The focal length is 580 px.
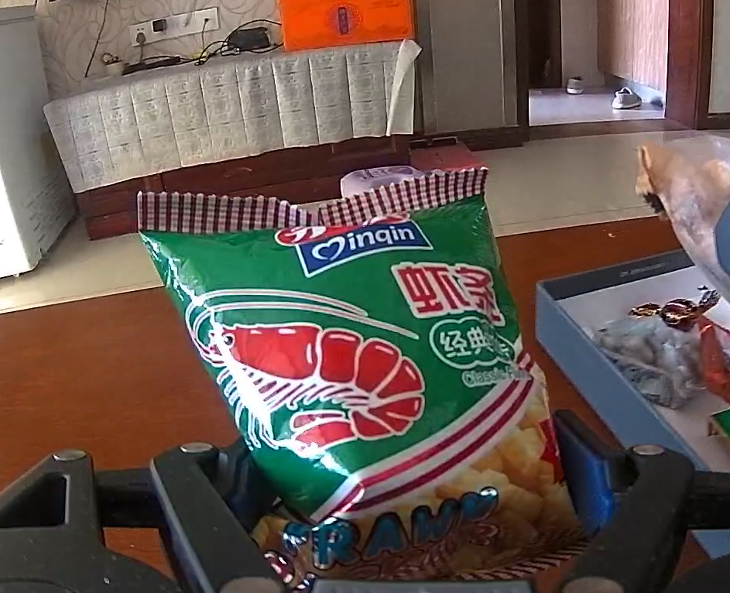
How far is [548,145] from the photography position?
2296 mm

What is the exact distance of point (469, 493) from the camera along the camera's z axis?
0.10 metres

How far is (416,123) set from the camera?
2222mm

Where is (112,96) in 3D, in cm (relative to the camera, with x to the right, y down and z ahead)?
(-83.4, -63.8, 166.2)

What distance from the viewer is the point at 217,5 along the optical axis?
1.94 metres

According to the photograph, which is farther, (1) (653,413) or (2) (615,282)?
(2) (615,282)

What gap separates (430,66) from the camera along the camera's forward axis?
211.0cm

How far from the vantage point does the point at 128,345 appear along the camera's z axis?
398mm

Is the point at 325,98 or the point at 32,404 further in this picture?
the point at 325,98

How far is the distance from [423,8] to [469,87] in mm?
373

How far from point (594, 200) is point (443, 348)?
1785 millimetres

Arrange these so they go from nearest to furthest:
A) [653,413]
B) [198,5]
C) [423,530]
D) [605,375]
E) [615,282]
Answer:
[423,530], [653,413], [605,375], [615,282], [198,5]

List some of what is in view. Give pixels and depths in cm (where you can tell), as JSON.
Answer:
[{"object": "brown-wrapped candy", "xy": [673, 310]}, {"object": "greyish packet", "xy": [649, 357], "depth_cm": 27.3}, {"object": "green shrimp-chip bag", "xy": [363, 357], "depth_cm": 10.2}, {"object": "box", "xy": [568, 310]}]

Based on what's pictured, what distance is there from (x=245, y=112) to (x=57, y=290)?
2.677 ft

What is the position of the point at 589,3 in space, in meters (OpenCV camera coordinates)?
(1.434, -1.934, 3.209)

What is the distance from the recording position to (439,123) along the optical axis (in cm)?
223.2

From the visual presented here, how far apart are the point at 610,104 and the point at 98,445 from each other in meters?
3.28

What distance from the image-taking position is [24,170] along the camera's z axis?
65.81 inches
